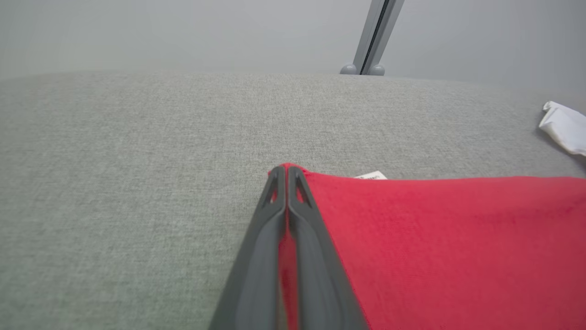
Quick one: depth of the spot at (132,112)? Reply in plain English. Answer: I'd estimate 19 centimeters.
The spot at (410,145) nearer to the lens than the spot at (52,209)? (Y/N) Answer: N
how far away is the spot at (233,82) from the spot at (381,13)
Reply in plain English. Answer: roughly 41 centimeters
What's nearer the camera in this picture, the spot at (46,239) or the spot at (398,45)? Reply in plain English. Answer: The closer one is the spot at (46,239).
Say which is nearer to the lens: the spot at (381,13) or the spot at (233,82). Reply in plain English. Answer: The spot at (233,82).
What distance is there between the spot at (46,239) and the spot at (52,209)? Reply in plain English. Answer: About 2 centimeters apart.
